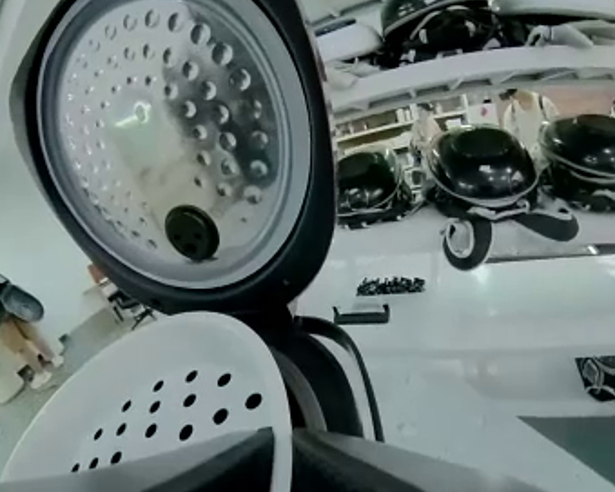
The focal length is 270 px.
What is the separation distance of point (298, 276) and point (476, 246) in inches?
24.13

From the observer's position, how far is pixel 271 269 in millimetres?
189

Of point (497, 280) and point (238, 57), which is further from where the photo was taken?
point (497, 280)

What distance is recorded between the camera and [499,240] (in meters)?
0.657

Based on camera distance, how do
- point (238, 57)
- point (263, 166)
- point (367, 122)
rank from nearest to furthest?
point (238, 57), point (263, 166), point (367, 122)

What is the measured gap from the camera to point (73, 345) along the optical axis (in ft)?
8.903

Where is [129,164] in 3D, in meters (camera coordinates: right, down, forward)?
(-0.133, -0.067, 0.186)

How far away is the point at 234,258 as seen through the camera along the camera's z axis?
0.202 m

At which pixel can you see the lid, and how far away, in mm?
(171, 117), 162 mm

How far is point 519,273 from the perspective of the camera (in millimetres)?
1107

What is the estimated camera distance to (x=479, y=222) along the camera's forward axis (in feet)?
2.261

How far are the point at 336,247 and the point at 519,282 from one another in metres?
0.844

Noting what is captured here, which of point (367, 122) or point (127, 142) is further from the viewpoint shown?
point (367, 122)

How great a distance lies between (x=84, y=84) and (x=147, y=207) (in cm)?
10.7

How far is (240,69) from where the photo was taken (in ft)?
0.452

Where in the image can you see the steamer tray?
(147, 407)

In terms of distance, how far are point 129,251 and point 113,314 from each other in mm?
4353

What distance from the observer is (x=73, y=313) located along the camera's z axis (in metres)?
3.111

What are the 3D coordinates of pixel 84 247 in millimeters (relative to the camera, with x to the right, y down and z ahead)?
(-216, -6, 221)
